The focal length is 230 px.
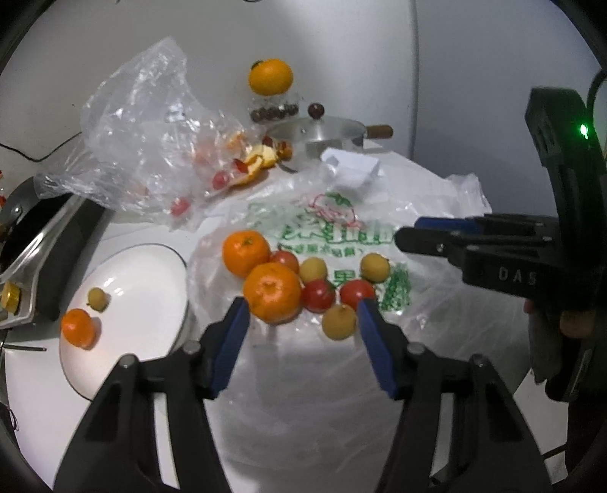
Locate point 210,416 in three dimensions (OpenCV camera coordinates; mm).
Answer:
(-63, 118, 118)

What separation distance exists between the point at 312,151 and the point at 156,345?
1.031 feet

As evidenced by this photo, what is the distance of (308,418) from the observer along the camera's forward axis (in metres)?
0.118

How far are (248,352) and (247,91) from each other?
1.905 feet

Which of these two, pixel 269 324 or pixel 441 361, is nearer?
pixel 441 361

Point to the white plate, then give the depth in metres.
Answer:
[143,303], 0.187 metres

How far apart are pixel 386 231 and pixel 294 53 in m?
0.544

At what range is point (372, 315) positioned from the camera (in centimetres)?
9.7

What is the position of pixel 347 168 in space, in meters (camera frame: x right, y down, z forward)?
(0.046, -0.077, 0.223)

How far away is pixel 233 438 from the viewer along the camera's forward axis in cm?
10.7

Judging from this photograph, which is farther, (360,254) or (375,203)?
(375,203)

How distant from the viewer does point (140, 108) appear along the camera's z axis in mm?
216

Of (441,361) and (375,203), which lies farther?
(375,203)

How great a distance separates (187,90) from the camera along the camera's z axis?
26.3cm

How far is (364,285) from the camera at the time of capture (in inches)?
6.68

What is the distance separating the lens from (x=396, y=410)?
0.114m

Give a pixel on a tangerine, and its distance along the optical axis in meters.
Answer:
(272, 292), 0.157 meters

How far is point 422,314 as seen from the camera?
0.167 meters

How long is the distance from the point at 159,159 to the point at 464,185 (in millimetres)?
394
